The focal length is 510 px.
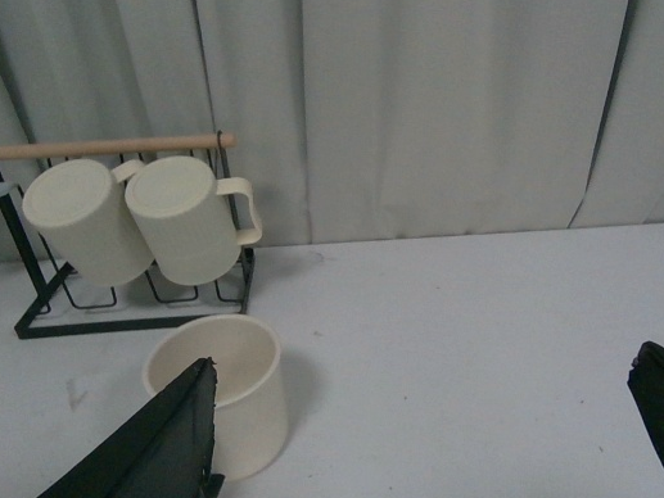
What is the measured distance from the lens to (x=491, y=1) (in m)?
0.477

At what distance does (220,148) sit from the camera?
485mm

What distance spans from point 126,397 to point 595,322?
444 mm

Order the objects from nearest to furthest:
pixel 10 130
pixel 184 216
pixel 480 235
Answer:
1. pixel 184 216
2. pixel 10 130
3. pixel 480 235

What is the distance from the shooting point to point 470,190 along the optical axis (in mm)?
605

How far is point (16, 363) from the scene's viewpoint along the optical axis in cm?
49.4

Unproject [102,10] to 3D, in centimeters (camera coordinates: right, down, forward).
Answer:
(-21.2, -22.1, 48.1)

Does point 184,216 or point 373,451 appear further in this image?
point 184,216

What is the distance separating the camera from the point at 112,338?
517mm

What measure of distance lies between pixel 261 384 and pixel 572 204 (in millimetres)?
470

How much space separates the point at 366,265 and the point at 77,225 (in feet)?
1.014

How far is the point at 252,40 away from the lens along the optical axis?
0.491 metres

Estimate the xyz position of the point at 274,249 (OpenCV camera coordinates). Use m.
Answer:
(-0.071, 0.001, 0.646)

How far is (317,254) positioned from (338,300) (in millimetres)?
99

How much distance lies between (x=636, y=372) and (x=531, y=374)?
0.375 m

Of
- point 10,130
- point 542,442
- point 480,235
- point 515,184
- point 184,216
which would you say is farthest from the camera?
point 480,235

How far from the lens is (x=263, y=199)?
1.971 ft

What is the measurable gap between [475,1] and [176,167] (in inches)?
12.55

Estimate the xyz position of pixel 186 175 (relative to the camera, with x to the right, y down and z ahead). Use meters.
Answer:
(-0.123, -0.063, 0.441)

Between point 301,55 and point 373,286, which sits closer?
point 301,55

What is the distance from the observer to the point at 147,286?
22.79 inches

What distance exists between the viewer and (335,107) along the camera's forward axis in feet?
1.742
